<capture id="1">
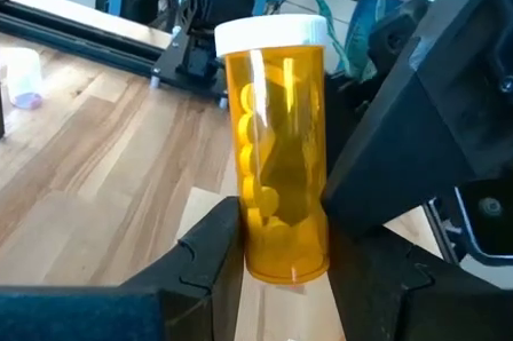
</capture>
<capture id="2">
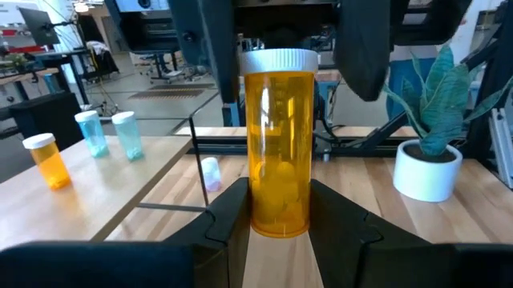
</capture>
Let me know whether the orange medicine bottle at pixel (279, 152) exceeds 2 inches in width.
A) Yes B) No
B)
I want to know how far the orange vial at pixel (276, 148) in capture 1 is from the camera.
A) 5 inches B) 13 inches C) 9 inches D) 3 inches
D)
